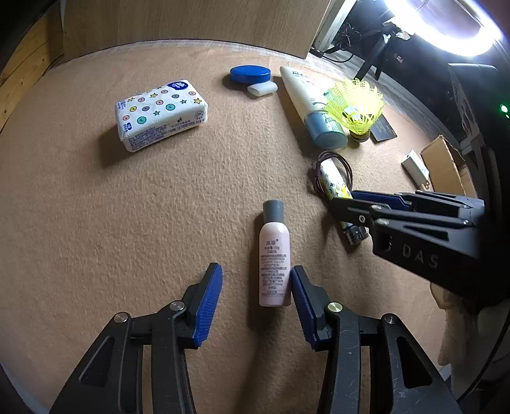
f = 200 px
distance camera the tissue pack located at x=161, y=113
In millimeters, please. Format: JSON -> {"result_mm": 120}
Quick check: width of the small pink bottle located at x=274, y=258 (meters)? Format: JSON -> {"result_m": 0.020}
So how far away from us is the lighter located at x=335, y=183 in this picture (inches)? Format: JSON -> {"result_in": 6.1}
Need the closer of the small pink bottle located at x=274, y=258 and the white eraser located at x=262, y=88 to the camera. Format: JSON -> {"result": "small pink bottle"}
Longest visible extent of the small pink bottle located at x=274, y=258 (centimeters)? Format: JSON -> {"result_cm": 7.0}
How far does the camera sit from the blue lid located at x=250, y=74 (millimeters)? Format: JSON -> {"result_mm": 176}
